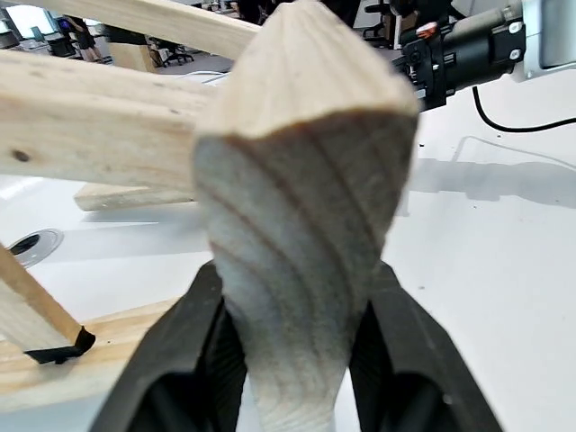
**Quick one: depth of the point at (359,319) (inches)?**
approx. 2.4 inches

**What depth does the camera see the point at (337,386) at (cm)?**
approx. 7.4 centimeters

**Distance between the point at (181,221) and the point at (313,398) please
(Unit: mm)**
approx. 220 millimeters

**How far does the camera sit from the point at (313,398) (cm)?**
approx. 7.7 centimeters

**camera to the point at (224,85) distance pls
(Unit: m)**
approx. 0.050 meters

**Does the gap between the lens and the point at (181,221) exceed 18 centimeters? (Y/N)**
Y

